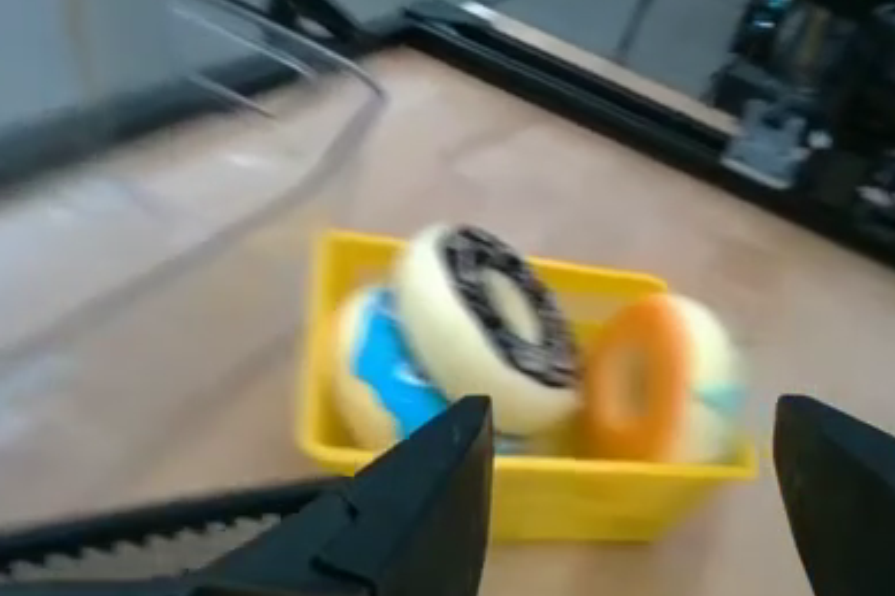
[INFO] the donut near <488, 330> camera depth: 23.7 centimetres
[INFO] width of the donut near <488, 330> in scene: 7.9 centimetres
